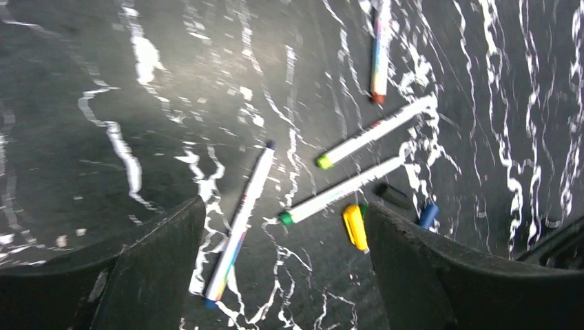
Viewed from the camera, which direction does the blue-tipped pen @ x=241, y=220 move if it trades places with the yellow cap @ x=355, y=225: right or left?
right
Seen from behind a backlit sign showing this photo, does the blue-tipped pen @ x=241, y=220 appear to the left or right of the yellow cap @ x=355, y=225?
right
